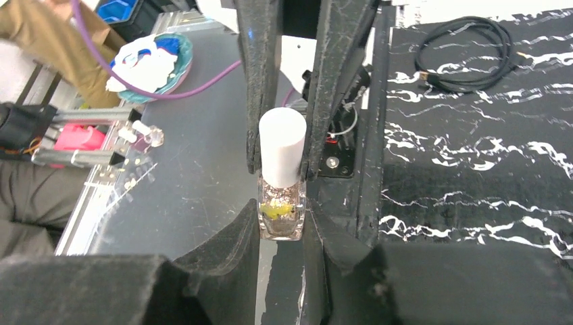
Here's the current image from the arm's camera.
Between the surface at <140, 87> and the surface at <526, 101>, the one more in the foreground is the surface at <526, 101>.
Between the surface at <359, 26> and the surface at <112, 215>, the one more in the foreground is the surface at <359, 26>.
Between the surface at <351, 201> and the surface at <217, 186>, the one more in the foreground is the surface at <351, 201>.
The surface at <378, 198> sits 44.0 cm from the camera.
